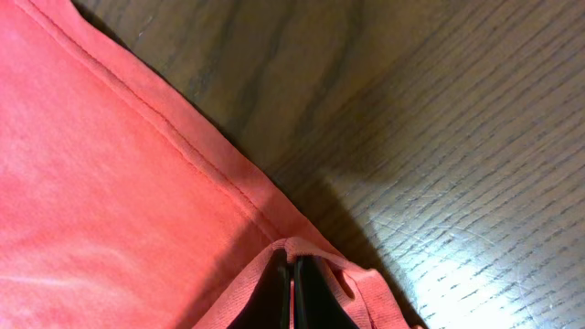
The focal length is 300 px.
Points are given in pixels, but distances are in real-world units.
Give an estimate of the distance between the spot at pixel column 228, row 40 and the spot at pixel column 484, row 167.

102 millimetres

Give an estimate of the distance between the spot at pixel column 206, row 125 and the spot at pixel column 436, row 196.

92 millimetres

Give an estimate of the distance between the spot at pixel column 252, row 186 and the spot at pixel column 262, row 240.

23 millimetres

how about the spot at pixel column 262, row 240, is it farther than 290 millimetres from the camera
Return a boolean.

false

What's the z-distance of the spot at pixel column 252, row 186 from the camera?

119 millimetres

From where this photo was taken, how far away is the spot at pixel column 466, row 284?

110 millimetres

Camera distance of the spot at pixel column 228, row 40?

112 millimetres

